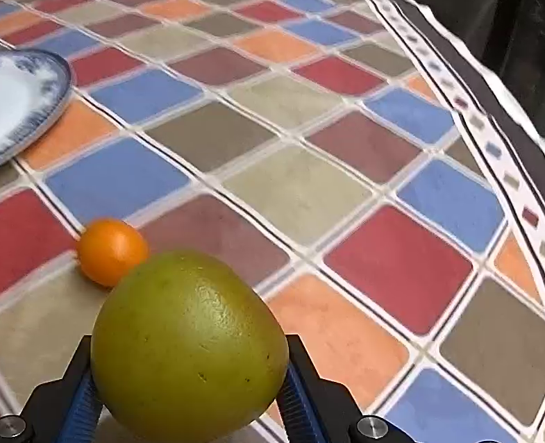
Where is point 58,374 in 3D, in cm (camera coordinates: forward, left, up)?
(15.3, 8.6, -6.4)

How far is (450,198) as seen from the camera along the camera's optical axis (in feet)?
0.865

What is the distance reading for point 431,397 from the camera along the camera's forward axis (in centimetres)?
16.9

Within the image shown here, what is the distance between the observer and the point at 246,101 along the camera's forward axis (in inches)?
12.23

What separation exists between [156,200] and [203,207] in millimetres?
26

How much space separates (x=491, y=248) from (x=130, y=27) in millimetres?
394

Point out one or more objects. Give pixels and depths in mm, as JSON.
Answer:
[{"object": "big green fruit", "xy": [188, 350], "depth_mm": 83}, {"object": "checkered cloth", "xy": [254, 170], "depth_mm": 256}]

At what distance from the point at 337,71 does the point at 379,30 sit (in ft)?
0.499

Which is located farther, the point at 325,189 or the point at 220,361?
the point at 325,189

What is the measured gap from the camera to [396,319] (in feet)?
0.641

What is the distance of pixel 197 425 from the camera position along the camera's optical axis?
85 millimetres

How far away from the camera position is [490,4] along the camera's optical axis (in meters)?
0.535

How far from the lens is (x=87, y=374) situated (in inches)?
3.57

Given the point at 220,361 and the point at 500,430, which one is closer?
the point at 220,361

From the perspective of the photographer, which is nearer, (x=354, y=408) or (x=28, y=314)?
(x=354, y=408)

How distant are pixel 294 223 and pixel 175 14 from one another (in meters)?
0.335

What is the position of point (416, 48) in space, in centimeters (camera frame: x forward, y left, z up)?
(44.6, -17.3, 19.6)

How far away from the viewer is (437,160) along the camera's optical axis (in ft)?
0.955
